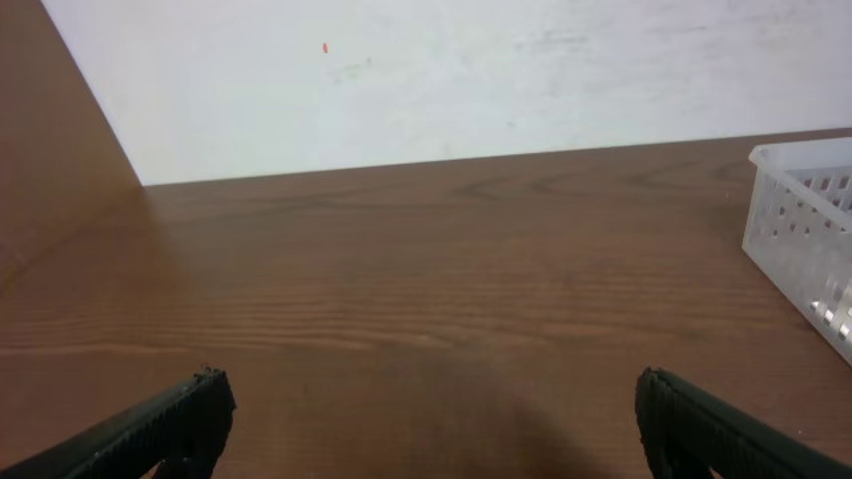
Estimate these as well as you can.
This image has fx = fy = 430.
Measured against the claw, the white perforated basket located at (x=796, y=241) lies right.
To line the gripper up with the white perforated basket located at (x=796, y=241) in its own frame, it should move 255 millimetres right and 59 millimetres down.
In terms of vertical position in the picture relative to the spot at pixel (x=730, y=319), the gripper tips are further down.
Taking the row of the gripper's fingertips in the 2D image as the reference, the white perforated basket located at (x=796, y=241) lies above it.
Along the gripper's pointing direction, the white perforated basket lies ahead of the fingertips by 195 millimetres.
